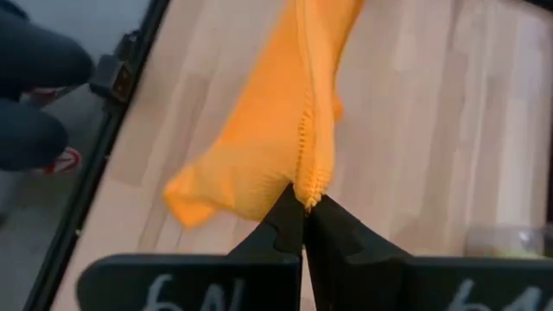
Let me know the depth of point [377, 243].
Around 2.5 inches.
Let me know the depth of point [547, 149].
Around 20.5 inches.
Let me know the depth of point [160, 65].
Around 16.2 inches.
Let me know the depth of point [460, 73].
Around 20.2 inches.
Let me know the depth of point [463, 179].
Around 18.8 inches.
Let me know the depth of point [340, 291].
Around 2.4 inches.
